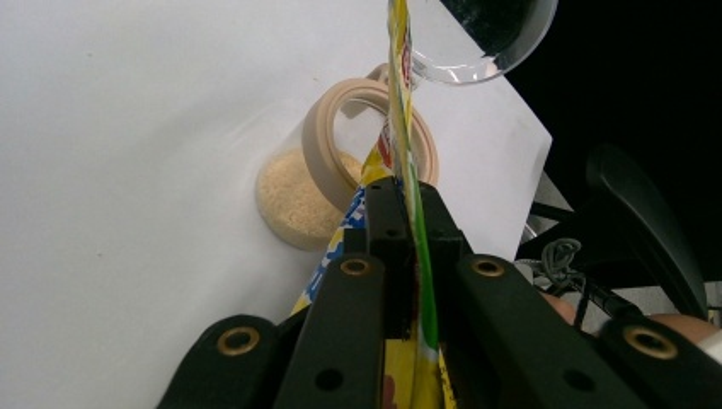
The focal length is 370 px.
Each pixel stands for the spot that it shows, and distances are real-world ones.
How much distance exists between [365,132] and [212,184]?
13.8cm

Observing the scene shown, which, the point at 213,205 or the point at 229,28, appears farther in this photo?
the point at 229,28

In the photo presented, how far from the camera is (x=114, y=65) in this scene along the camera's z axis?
0.222 metres

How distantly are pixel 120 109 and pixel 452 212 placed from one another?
271 mm

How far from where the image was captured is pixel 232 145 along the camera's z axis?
0.248 m

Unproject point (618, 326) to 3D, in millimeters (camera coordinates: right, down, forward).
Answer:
(43, 20, 61)

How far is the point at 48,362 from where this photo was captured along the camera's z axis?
0.169 m

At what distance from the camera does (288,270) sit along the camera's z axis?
0.244m

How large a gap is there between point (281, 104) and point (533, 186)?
1.022 feet

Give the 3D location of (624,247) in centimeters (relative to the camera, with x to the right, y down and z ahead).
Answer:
(33.6, 5.6, 46.4)

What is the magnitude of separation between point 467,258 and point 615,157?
449 mm

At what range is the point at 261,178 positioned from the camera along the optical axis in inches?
9.69

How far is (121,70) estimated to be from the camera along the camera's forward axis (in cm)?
22.3

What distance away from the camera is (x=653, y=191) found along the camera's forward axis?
451mm

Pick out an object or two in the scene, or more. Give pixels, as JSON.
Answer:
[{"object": "beige-rimmed glass jar", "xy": [329, 183]}]

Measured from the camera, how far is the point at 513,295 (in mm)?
66

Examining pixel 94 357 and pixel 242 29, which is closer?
pixel 94 357

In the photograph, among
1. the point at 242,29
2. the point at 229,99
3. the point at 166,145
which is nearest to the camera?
the point at 166,145
